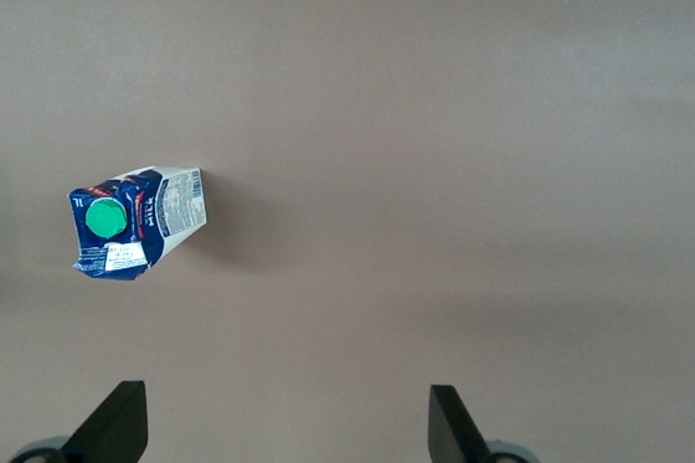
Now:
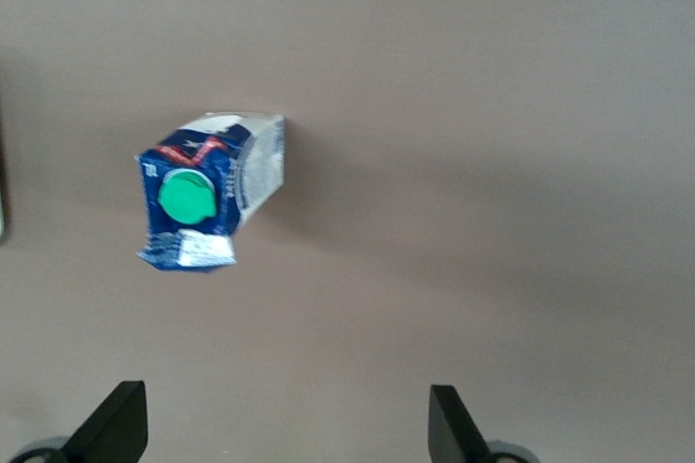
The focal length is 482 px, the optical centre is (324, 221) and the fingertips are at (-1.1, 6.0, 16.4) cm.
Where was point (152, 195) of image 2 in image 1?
[79, 219]
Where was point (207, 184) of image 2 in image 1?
[119, 205]
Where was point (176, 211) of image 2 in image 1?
[98, 228]
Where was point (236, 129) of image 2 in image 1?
[148, 172]
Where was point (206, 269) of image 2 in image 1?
[129, 274]
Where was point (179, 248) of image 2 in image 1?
[105, 259]
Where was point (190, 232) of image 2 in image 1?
[112, 244]
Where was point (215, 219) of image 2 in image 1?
[128, 230]
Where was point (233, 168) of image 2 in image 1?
[150, 202]
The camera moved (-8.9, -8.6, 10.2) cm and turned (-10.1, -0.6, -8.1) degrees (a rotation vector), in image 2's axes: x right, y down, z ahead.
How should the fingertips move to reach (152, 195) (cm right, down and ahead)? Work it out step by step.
Match in image 1: (79, 219)
Lens distortion: small
Without the rotation = (79, 219) rotated by (10.1, 0.6, 8.1) degrees = (89, 98)
Shift in y = 98 - 195 = -97 px
Pixels from centre = 98 - 221 = -123 px
Depth = (focal length * move down - pixels from centre * move ahead) / shift = (482 * (-8.6) - (-123) * 10.2) / (-97) = (-4145.2 - (-1254.6)) / (-97) = -2890.6 / (-97) = 29.8 cm
Right of the camera = (x - centre x) * depth / focal length = (152 - 324) * 29.8 / 482 = -10.6 cm
Down from the camera = (y - centre y) * depth / focal length = (195 - 221) * 29.8 / 482 = -1.6 cm
From the fingertips = (right, down, depth) - fingertips = (-10.6, -1.6, 29.8) - (-1.1, 6.0, 16.4) = (-9.5, -7.6, 13.4) cm
Is that point where the fingertips would close? no
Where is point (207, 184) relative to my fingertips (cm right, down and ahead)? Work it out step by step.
Match in image 1: (119, 205)
Lens distortion: small
Without the rotation = (119, 205) rotated by (10.1, 0.6, 8.1) degrees = (130, 90)
Shift in y = 90 - 184 = -94 px
Pixels from centre = 90 - 221 = -131 px
Depth = (focal length * move down - pixels from centre * move ahead) / shift = (482 * (-8.6) - (-131) * 10.2) / (-94) = (-4145.2 - (-1336.2)) / (-94) = -2809 / (-94) = 29.9 cm
Right of the camera = (x - centre x) * depth / focal length = (207 - 324) * 29.9 / 482 = -7.3 cm
Down from the camera = (y - centre y) * depth / focal length = (184 - 221) * 29.9 / 482 = -2.3 cm
From the fingertips = (right, down, depth) - fingertips = (-7.3, -2.3, 29.9) - (-1.1, 6.0, 16.4) = (-6.2, -8.3, 13.5) cm
Is that point where the fingertips would close? no
